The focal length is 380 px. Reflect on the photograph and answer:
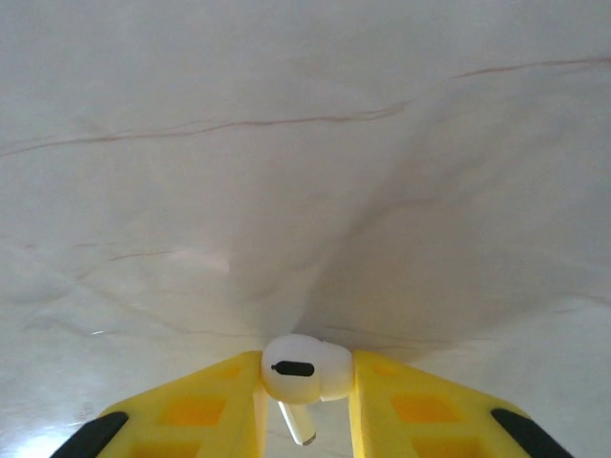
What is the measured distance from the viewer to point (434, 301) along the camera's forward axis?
0.273 feet

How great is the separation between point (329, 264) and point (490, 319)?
0.038 metres

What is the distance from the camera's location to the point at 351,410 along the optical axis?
0.087 metres

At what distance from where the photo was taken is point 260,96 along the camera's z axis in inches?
2.82

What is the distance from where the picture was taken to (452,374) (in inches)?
3.55

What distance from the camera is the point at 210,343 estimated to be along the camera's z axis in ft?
0.320

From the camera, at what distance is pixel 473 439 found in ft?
0.186

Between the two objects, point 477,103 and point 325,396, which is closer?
point 477,103

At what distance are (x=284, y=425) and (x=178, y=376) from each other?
3.3cm

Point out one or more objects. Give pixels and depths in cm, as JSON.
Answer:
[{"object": "glossy white earbud", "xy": [304, 368], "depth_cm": 8.4}, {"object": "pale veined desk", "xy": [306, 143], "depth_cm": 7.4}]

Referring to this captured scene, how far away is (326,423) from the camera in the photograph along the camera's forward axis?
0.336 feet

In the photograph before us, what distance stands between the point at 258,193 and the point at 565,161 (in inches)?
2.31

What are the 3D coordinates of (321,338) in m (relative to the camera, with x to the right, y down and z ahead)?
(0.005, 0.026, 0.092)

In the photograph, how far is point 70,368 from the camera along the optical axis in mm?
110

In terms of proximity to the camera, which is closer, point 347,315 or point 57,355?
point 347,315

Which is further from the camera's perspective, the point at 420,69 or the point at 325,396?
the point at 325,396

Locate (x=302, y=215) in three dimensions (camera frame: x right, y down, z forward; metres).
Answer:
(0.000, -0.003, 0.080)
